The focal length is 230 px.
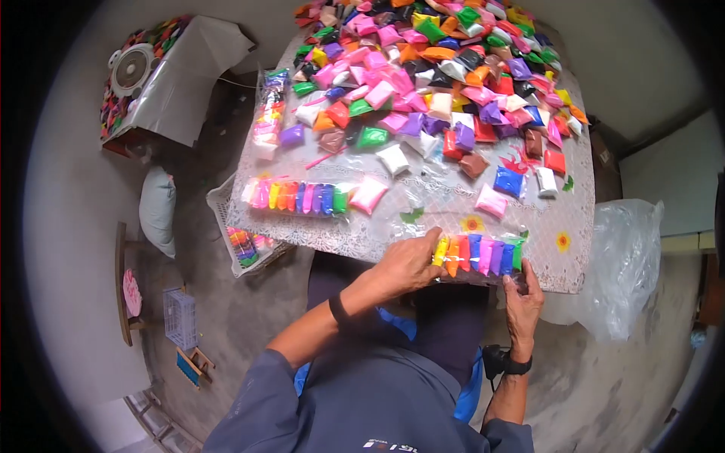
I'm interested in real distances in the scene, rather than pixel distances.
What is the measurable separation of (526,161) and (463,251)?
10.35 inches

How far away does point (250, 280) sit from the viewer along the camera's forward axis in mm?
1134

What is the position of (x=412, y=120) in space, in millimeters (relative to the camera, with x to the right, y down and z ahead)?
(68, -214, 429)

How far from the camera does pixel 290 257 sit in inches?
43.54

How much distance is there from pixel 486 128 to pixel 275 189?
0.467m

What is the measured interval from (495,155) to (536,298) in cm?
29.8

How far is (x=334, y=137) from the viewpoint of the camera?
47.3 cm

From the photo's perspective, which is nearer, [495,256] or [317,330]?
[317,330]

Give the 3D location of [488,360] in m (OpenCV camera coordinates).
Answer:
(0.205, 0.249, 0.346)

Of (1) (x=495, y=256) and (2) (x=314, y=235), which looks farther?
(2) (x=314, y=235)

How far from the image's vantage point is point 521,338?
310 millimetres

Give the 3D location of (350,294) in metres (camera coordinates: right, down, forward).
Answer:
(-0.041, 0.099, 0.331)

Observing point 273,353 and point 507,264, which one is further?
point 507,264

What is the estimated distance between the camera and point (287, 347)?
0.303 meters

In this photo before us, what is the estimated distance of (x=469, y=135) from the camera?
16.31 inches

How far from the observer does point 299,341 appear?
1.000 feet

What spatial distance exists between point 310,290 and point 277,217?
209 millimetres

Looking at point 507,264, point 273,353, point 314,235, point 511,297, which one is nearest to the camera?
point 273,353

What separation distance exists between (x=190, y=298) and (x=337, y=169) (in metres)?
1.529

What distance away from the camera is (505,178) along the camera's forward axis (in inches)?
16.61

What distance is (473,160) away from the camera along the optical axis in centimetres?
42.8

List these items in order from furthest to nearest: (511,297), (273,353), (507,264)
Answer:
(507,264)
(511,297)
(273,353)

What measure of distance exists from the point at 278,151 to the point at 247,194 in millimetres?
128
